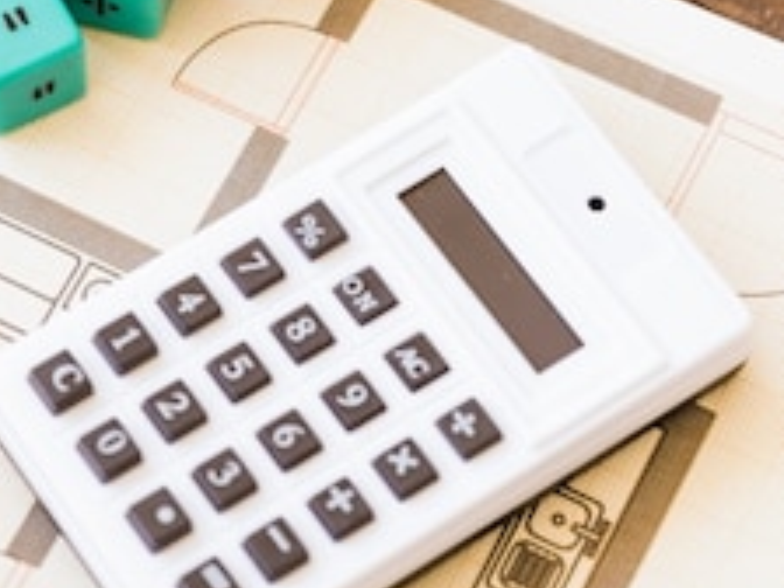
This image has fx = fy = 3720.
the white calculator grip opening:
2.0 inches
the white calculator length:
3.5 inches
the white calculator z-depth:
19.1 inches
